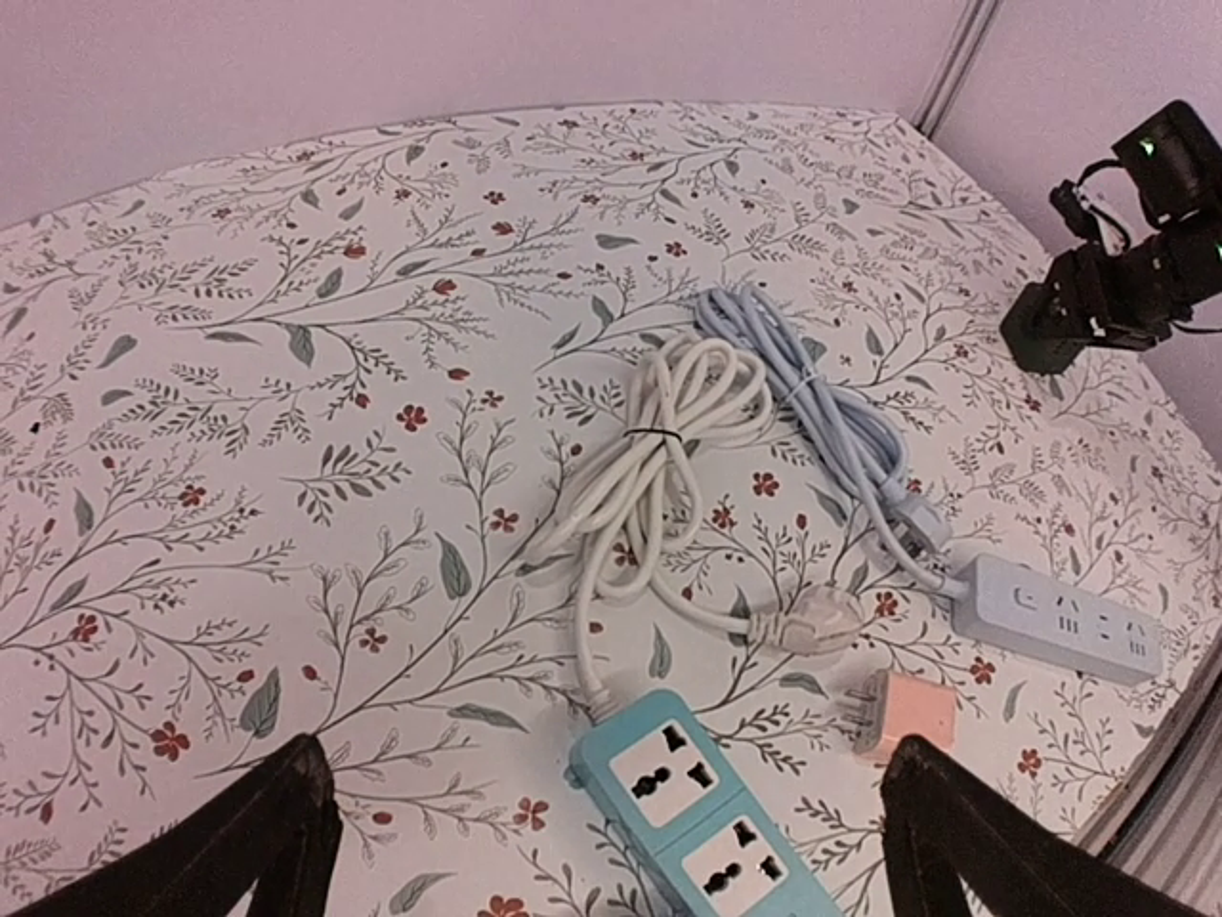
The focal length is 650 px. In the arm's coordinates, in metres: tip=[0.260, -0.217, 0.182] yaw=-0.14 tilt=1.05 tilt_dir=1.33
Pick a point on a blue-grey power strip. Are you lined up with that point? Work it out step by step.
Blue-grey power strip: at (663, 784)
Where the gripper would land, going straight down: (526, 820)
Gap right in the picture ≈ 0.052 m
Gap up in the picture ≈ 0.014 m
Picture right, in the arm's axes = (cos(yaw), sin(yaw)) = (cos(-0.14), sin(-0.14)) = (0.990, -0.140)
Picture up, in the arm's axes = (-sin(yaw), cos(yaw)) = (0.140, 0.990)
Move = gap right · picture right + gap up · picture up = 0.052 · (0.990, -0.140) + 0.014 · (0.140, 0.990) = (0.053, 0.007) m
New position = tip + move = (0.260, -0.217) + (0.053, 0.007) = (0.313, -0.210) m
Distance to move = √(0.053² + 0.007²) = 0.053 m
Lined up (within 0.02 m)? 0.053 ≥ 0.02, so no
